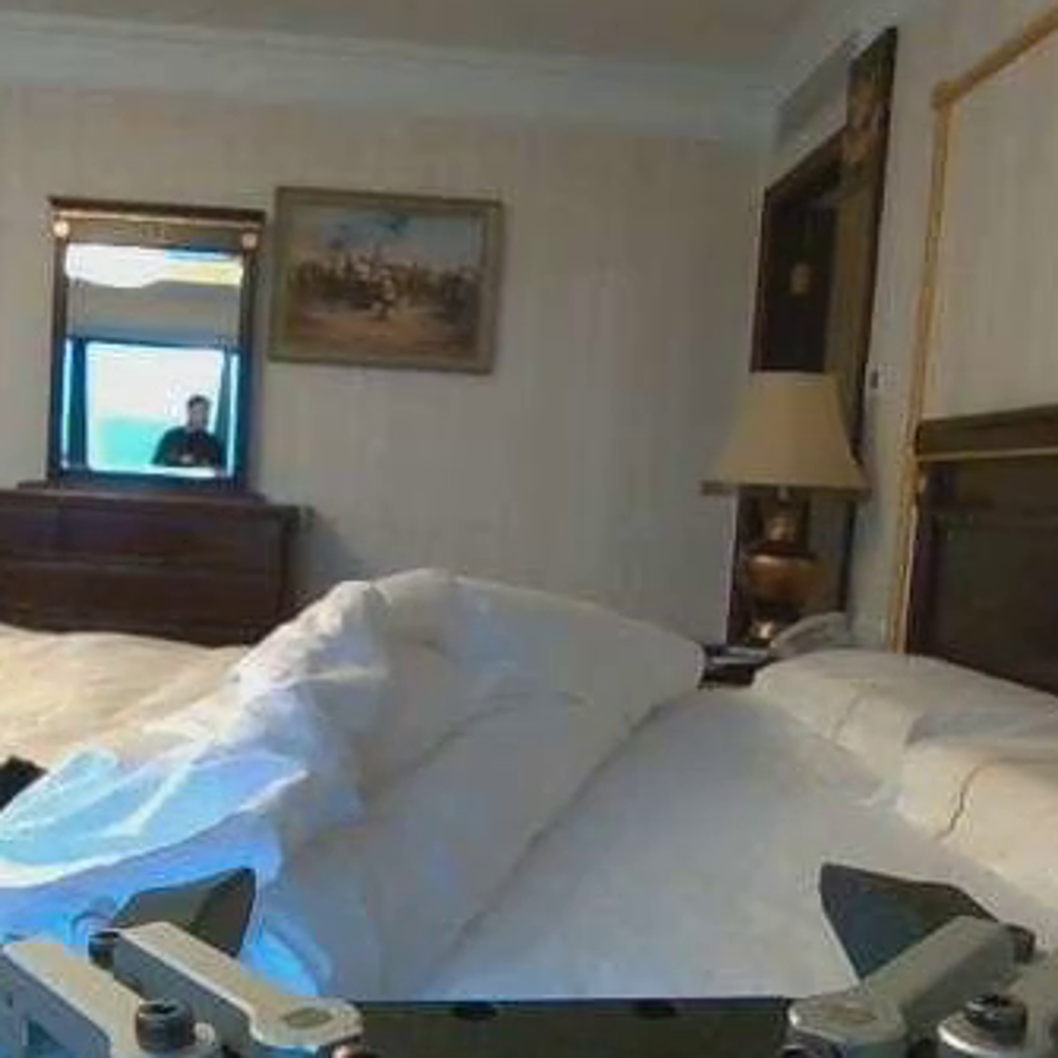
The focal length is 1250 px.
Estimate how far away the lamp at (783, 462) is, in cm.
314.5
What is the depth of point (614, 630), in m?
1.79
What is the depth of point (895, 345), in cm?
305.7
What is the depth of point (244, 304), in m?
4.24
